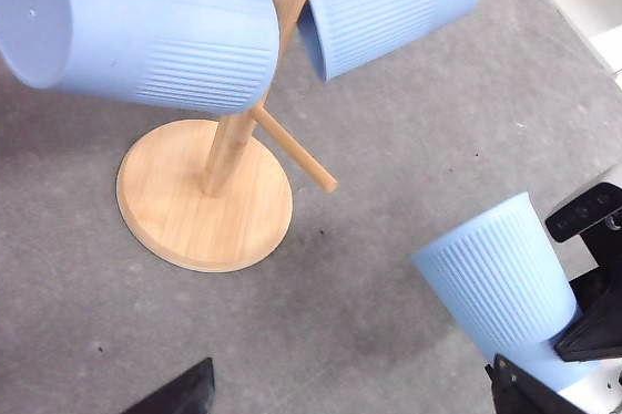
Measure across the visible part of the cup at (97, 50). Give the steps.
Real span: about 12.4 cm
Opposite edges: (0, 50), (277, 50)
Span in the image = 277 - 0 = 277 px
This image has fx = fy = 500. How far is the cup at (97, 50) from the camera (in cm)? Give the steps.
Distance = focal length * real span / span in the image = 500 * 12.4 / 277 = 22.4 cm
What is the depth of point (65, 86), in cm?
20.9
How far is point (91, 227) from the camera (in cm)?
41.2
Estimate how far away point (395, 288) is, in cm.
50.4
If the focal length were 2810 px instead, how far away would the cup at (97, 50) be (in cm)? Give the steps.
Distance = focal length * real span / span in the image = 2810 * 12.4 / 277 = 125.8 cm
